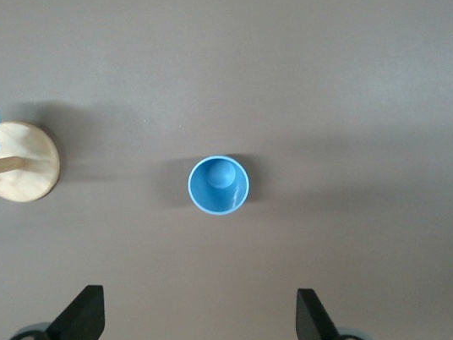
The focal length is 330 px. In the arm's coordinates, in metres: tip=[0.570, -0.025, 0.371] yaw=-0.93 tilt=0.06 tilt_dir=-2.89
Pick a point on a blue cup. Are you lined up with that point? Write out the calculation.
Blue cup: at (217, 179)
Going straight down, the gripper lands at: (220, 190)
Gap right in the picture ~ -0.004 m
Gap up in the picture ~ 0.014 m
Picture right, in the arm's axes = (cos(yaw), sin(yaw)) = (cos(-0.93), sin(-0.93)) = (0.598, -0.802)
Picture up, in the arm's axes = (-sin(yaw), cos(yaw)) = (0.802, 0.598)
Move = gap right * picture right + gap up * picture up = -0.004 * (0.598, -0.802) + 0.014 * (0.802, 0.598) = (0.009, 0.012) m
Target = tip + move = (0.570, -0.025) + (0.009, 0.012) = (0.579, -0.013) m
Distance to move = sqrt(0.009**2 + 0.012**2) = 0.015 m
Lined up (within 0.02 m)? 0.015 < 0.02, so yes
